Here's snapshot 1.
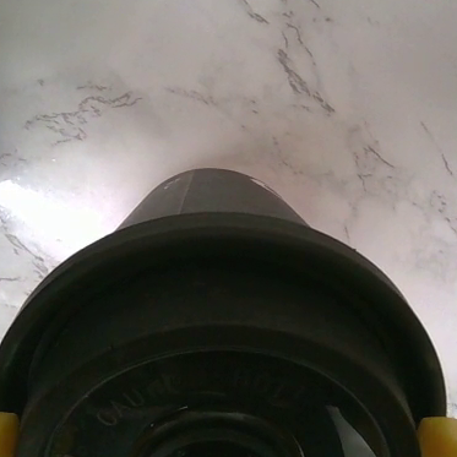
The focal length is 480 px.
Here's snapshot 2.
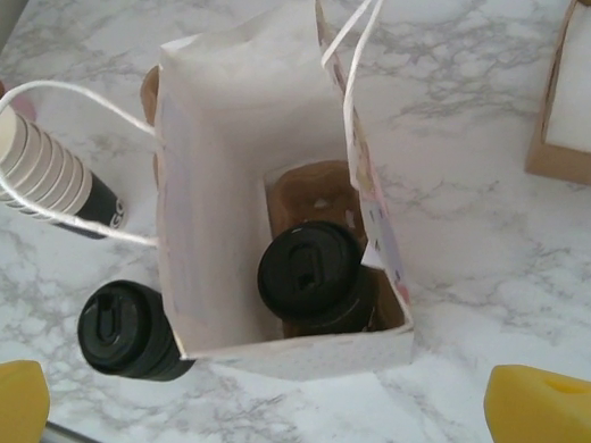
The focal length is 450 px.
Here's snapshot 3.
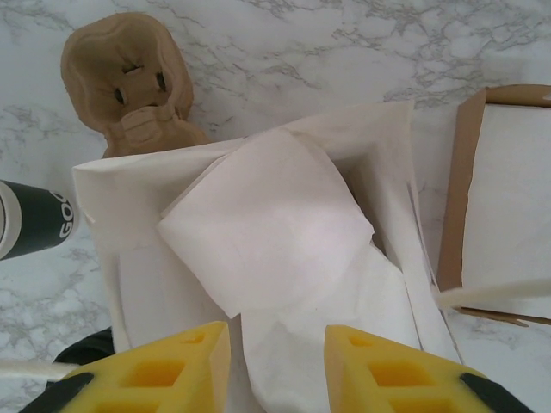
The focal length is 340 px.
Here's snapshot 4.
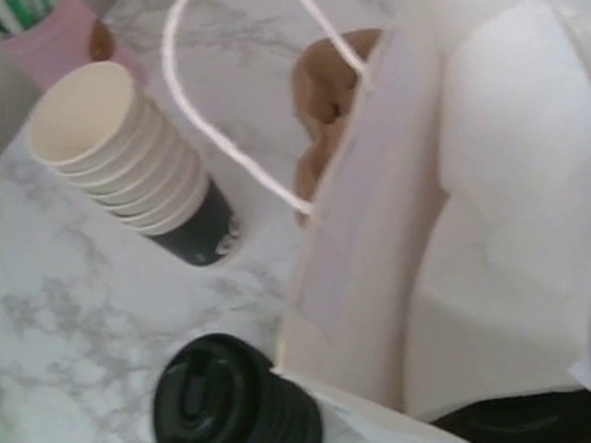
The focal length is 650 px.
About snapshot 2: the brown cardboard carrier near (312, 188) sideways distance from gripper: 4.9 cm right
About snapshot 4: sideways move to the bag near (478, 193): 9.4 cm right
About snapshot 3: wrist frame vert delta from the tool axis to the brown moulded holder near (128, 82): 4.6 cm up
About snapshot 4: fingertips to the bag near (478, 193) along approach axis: 23.5 cm
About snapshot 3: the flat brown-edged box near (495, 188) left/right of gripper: Right
